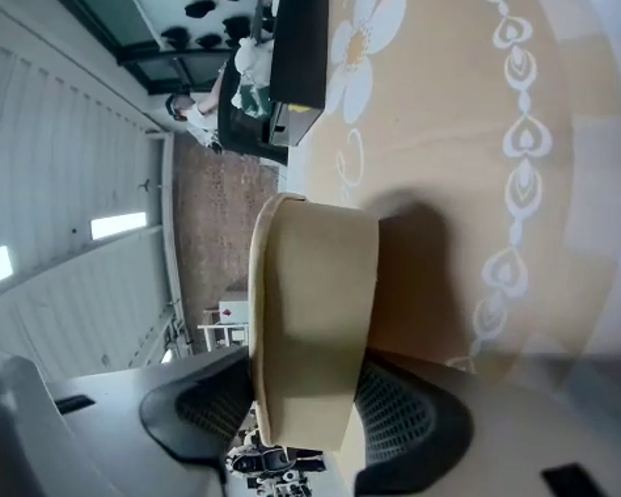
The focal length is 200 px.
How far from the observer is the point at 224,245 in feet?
17.685

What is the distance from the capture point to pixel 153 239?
14.246 feet

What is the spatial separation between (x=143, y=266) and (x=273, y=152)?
488.1cm

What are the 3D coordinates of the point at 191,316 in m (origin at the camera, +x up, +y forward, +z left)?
(-2.141, 5.460, 3.707)

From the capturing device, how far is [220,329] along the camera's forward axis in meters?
5.182

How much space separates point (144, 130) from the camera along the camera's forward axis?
3.402 m

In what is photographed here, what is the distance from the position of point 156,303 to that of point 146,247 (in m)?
1.575

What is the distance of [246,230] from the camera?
549.2 cm

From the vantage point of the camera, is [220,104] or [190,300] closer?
[220,104]

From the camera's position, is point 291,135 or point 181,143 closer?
point 291,135

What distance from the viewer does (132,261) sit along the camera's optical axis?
10.990 feet

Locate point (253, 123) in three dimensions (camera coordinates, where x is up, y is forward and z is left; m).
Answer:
(0.480, 0.676, 0.215)

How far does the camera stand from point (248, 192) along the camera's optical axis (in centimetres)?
530.3

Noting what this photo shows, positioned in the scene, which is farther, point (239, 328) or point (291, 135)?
point (239, 328)

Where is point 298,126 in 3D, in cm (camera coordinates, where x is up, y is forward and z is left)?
(25.9, 38.5, 2.5)

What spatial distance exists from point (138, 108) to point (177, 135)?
1854 millimetres

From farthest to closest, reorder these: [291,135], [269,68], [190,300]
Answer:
[190,300], [291,135], [269,68]

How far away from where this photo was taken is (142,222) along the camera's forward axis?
302.2cm

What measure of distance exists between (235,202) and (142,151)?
2.685 metres

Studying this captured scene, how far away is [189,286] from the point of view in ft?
17.313

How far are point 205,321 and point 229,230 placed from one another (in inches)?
115.31

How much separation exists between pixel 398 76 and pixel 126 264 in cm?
481.8

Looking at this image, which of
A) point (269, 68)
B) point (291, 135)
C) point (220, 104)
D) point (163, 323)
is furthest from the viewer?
point (163, 323)
